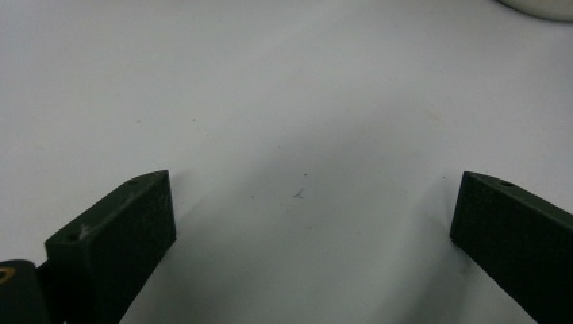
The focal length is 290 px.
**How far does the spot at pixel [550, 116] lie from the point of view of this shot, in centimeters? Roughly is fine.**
12 centimeters

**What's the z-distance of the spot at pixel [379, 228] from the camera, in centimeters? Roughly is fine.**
10 centimeters

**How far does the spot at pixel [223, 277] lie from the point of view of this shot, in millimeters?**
93 millimeters

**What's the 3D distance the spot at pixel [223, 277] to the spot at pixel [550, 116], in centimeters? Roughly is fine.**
14 centimeters

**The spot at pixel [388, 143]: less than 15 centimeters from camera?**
yes

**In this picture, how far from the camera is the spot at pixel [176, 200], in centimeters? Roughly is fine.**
10 centimeters

